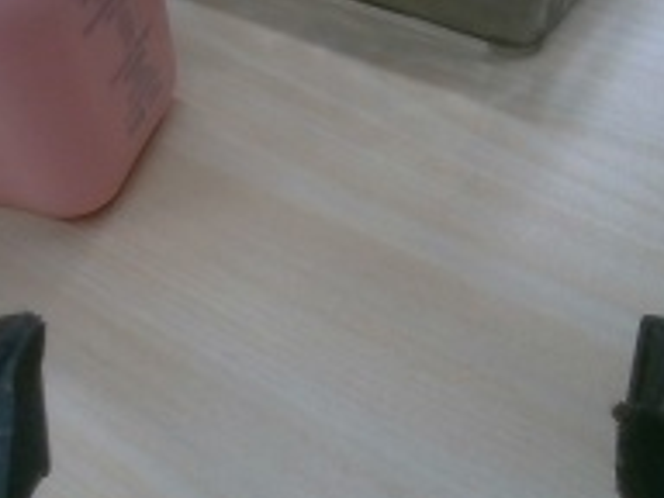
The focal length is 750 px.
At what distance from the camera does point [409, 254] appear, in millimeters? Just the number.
194
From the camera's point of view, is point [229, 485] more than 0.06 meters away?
Yes
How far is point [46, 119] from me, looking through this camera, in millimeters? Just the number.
169
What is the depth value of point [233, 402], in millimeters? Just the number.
167
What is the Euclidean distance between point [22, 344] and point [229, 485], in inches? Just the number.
3.2
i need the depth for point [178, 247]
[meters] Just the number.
0.196
